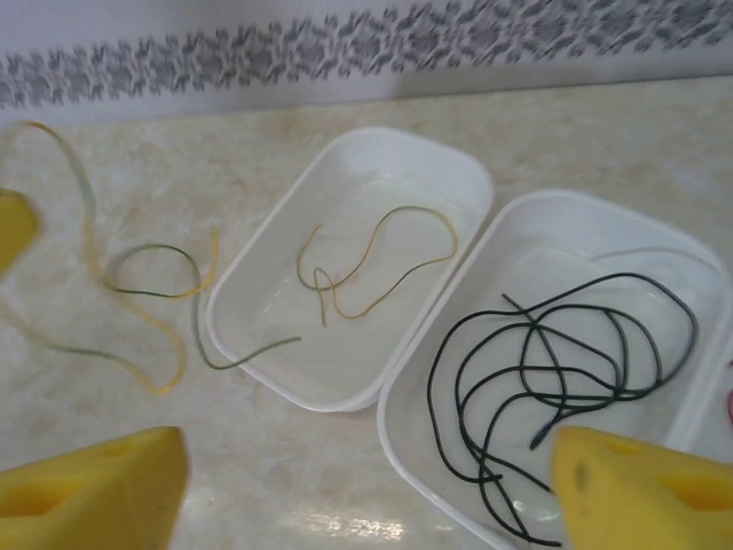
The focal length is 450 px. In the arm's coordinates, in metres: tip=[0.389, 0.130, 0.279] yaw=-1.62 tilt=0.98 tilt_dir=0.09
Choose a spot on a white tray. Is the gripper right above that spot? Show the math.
White tray: at (375, 171)
Going straight down, the gripper lands at: (437, 502)
Error right in the picture: about -0.040 m
Error up in the picture: about 0.299 m
Picture right, in the arm's axes = (cos(yaw), sin(yaw)) = (cos(-1.62), sin(-1.62)) = (-0.049, -0.999)
Picture up, in the arm's axes = (-sin(yaw), cos(yaw)) = (0.999, -0.049)
Move = error right * picture right + error up * picture up = -0.040 * (-0.049, -0.999) + 0.299 * (0.999, -0.049) = (0.301, 0.025) m
Target = tip + move = (0.389, 0.130) + (0.301, 0.025) = (0.690, 0.155) m
Distance to move = sqrt(0.301^2 + 0.025^2) = 0.302 m
Lined up (within 0.02 m)? 0.302 >= 0.02, so no
